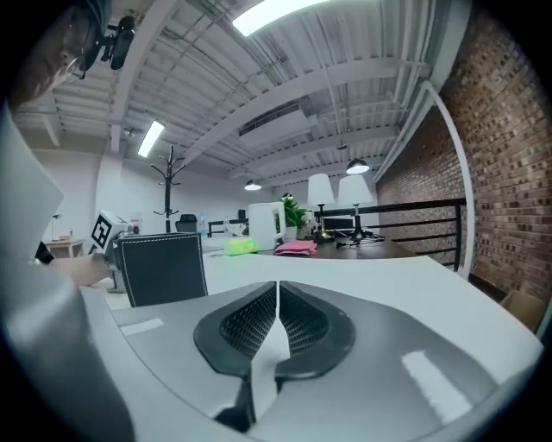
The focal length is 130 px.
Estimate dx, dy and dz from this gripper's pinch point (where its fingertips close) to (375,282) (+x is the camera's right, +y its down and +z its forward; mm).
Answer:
(200, 73, 101)

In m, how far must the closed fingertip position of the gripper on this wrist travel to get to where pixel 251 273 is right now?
0.24

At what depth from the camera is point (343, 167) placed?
170.78 inches

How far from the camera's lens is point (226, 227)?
144.0cm

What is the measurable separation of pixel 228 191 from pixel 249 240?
4.45 m

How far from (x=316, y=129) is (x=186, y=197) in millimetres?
4028

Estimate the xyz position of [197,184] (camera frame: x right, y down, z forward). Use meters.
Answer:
(-2.540, -1.093, 3.664)

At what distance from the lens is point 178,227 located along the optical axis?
2234mm

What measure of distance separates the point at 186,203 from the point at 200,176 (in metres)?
1.00

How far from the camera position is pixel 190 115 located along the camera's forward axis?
1.91 meters

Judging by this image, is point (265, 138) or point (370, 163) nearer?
point (265, 138)

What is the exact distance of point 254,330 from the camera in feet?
0.25

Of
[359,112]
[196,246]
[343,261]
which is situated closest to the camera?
[196,246]

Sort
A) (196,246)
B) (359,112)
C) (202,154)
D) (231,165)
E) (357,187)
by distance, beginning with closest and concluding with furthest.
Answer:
(196,246)
(357,187)
(359,112)
(202,154)
(231,165)

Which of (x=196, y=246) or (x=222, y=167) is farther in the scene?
(x=222, y=167)

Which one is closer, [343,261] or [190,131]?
[343,261]

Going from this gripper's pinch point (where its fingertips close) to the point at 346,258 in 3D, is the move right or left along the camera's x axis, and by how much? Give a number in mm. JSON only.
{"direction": "right", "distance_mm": 224}

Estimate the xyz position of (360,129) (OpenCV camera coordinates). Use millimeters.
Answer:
(2125, -2322, 2643)

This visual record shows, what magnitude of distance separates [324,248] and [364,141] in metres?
3.60

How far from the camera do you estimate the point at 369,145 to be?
326.8 cm

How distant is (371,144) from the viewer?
321.4cm

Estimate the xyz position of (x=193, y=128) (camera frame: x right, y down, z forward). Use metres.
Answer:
(-1.894, -2.047, 2.288)

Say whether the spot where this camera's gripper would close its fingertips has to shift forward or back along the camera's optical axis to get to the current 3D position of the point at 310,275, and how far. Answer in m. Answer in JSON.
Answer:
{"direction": "forward", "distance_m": 0.181}

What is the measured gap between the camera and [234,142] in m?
3.11

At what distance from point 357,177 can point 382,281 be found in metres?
0.66

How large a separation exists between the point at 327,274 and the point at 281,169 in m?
4.89

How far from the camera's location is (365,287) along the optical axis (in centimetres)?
20.3
